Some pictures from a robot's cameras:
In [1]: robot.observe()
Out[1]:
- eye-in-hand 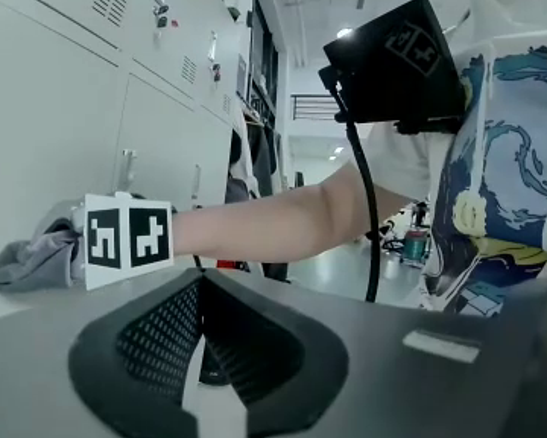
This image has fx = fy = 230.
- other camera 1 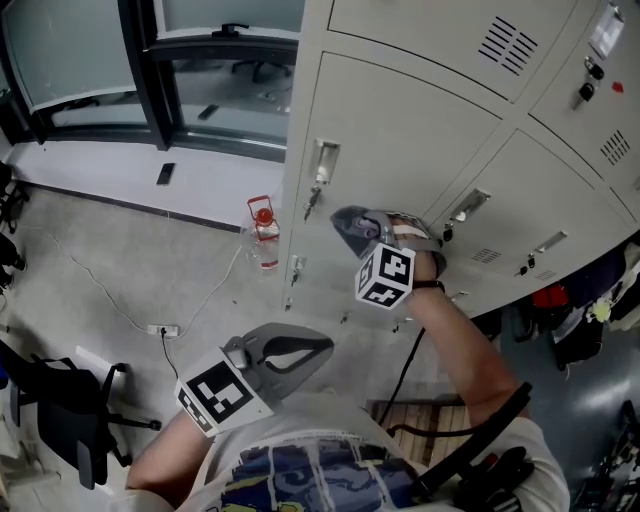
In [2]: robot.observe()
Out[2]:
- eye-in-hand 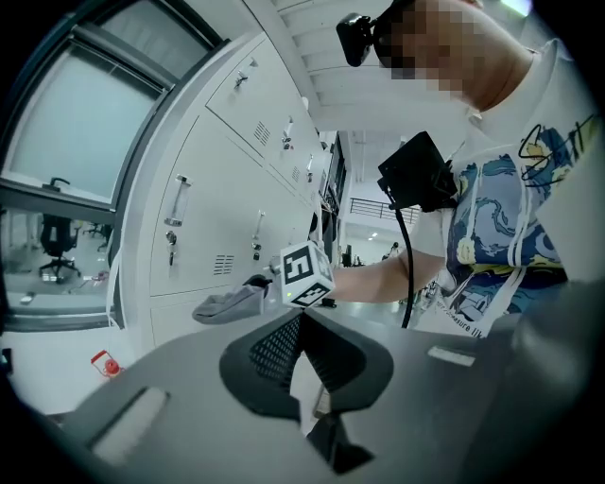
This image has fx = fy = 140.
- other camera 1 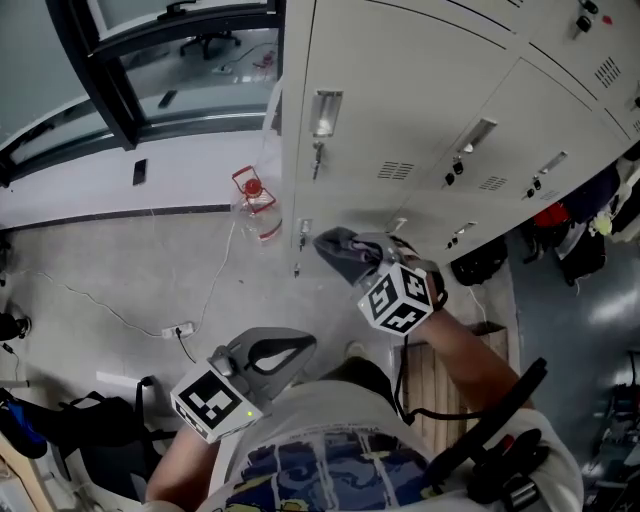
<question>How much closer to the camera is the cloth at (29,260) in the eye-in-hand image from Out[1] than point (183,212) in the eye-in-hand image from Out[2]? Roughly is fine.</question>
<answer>9 centimetres</answer>
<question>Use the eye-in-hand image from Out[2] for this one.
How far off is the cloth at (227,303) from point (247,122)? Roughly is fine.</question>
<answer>~48 centimetres</answer>
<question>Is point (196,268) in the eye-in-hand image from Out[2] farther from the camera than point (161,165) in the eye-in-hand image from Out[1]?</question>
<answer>no</answer>
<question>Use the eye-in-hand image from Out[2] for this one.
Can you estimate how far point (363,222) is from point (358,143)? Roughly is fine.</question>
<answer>~340 centimetres</answer>
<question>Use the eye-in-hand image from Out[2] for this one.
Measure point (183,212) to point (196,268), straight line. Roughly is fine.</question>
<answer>~15 centimetres</answer>
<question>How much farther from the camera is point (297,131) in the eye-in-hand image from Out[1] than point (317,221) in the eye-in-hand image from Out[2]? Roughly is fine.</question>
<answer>489 centimetres</answer>
